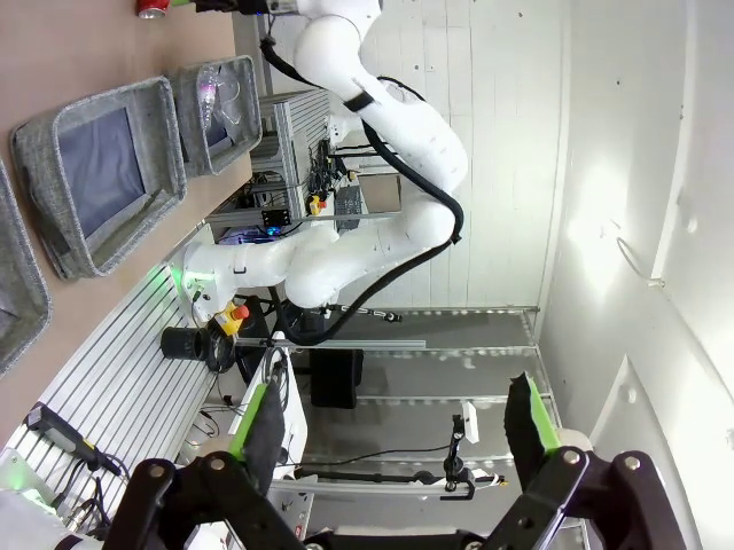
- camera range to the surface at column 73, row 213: 38.7cm.
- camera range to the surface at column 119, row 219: 57.1cm.
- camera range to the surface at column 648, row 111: 176.9cm.
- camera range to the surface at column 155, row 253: 68.2cm.
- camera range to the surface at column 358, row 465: 297.5cm.
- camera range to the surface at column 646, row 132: 183.0cm.
